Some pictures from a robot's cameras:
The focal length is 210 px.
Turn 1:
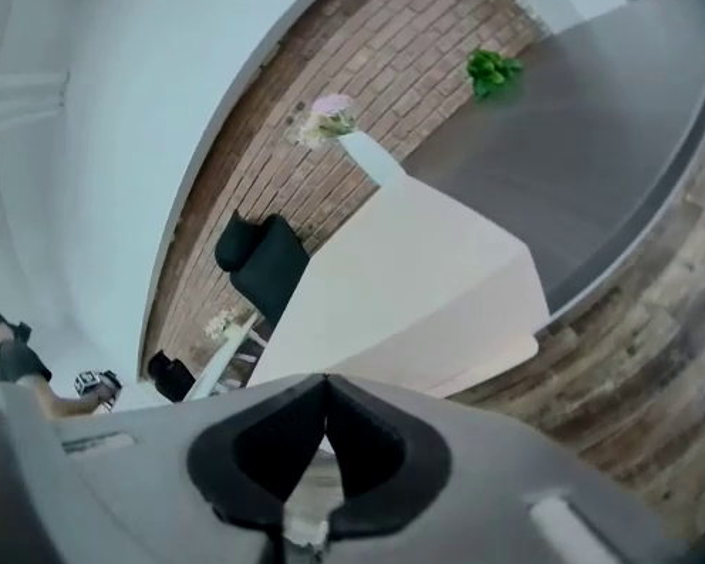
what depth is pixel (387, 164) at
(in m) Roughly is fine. About 0.48m.
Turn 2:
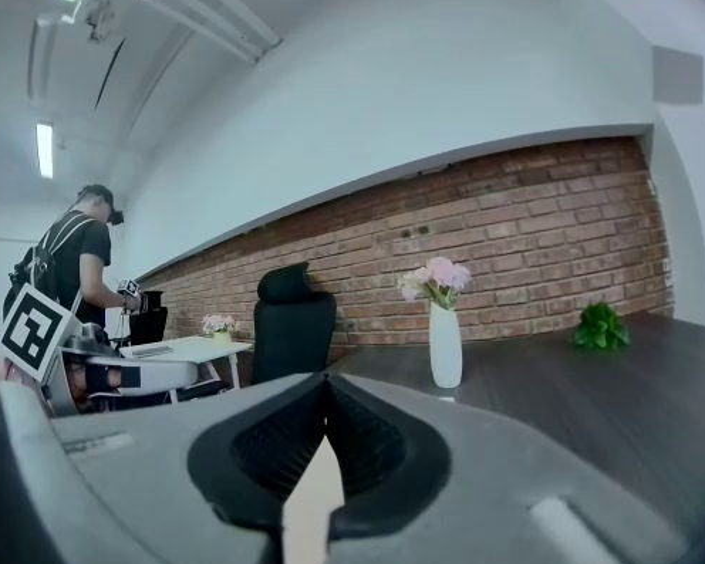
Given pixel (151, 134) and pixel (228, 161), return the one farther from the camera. Pixel (151, 134).
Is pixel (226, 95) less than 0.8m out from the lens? No.
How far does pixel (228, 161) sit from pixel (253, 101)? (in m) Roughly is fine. About 0.44m.
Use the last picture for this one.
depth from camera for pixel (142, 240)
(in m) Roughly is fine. About 1.87m.
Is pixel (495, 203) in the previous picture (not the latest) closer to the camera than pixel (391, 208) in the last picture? Yes.
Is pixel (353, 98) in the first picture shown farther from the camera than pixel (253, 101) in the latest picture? No.
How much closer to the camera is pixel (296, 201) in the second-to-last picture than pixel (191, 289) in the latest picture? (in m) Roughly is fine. 0.70m.
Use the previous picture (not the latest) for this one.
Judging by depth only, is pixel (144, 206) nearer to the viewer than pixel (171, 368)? Yes.
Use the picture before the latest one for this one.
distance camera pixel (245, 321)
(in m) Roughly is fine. About 1.33m.
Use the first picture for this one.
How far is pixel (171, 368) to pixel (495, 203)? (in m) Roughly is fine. About 2.20m.
